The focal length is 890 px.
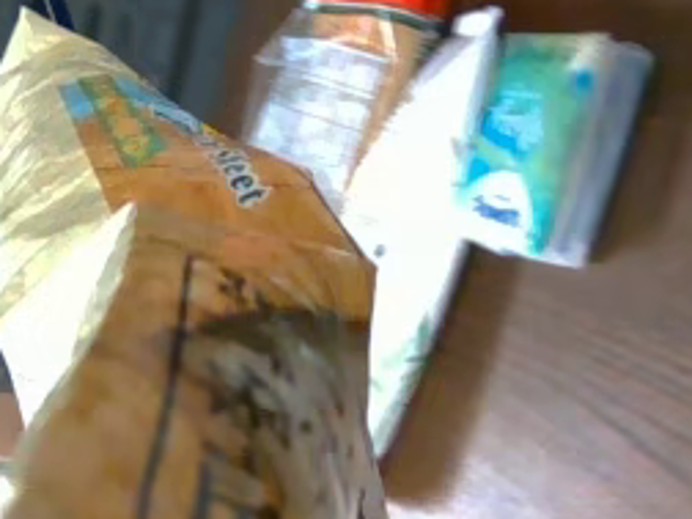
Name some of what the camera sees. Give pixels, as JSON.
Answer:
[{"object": "bag", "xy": [168, 427]}]

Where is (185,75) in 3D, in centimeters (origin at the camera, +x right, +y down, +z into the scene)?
(-11.3, -12.8, 61.4)

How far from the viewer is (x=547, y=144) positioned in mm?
294

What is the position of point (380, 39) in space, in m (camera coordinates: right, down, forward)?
(0.013, -0.090, 0.375)

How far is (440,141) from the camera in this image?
335 mm

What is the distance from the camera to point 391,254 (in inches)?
14.25

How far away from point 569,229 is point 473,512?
116 mm

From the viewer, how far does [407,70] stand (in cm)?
36.7

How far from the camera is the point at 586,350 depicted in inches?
12.14

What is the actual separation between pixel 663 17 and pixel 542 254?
3.38 inches

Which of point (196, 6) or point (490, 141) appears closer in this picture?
point (490, 141)

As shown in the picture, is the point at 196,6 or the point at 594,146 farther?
the point at 196,6

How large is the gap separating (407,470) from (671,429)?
126mm

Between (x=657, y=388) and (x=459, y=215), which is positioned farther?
(x=459, y=215)

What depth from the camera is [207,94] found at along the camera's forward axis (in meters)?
0.609

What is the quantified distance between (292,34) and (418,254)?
11.2 centimetres

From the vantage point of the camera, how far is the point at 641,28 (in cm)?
31.0

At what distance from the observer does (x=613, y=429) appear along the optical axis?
0.969 feet
